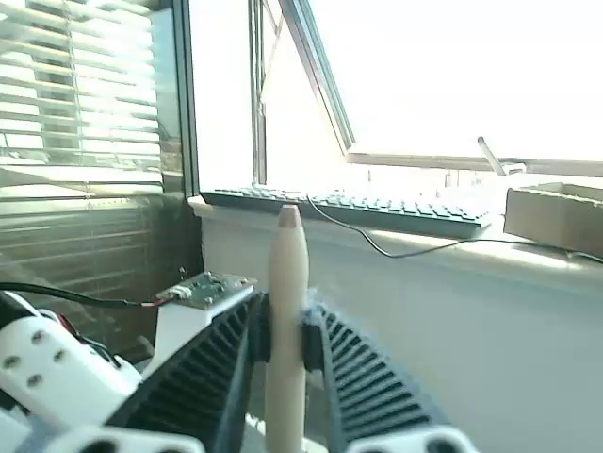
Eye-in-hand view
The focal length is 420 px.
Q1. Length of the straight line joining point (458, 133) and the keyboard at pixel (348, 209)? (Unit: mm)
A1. approx. 482 mm

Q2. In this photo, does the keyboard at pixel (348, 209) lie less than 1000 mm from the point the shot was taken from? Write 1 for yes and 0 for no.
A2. 1

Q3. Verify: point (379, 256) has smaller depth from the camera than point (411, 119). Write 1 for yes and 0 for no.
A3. 1

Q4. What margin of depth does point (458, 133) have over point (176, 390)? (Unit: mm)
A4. approx. 821 mm

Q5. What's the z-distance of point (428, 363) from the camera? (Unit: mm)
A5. approx. 556 mm

